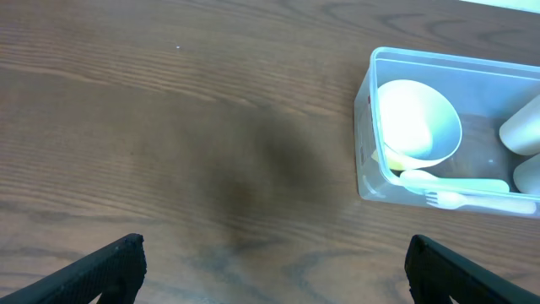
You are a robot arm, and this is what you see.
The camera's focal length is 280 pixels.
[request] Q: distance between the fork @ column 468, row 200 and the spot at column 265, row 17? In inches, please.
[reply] Roughly 16.7 in
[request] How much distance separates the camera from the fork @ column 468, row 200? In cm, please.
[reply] Roughly 31.4 cm
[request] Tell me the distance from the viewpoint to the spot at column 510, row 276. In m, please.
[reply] Roughly 0.331 m
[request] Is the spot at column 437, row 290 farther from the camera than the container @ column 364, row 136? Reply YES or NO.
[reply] NO
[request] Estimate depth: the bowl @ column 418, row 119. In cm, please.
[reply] Roughly 38.4 cm
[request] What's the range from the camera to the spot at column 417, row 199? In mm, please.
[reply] Roughly 331 mm
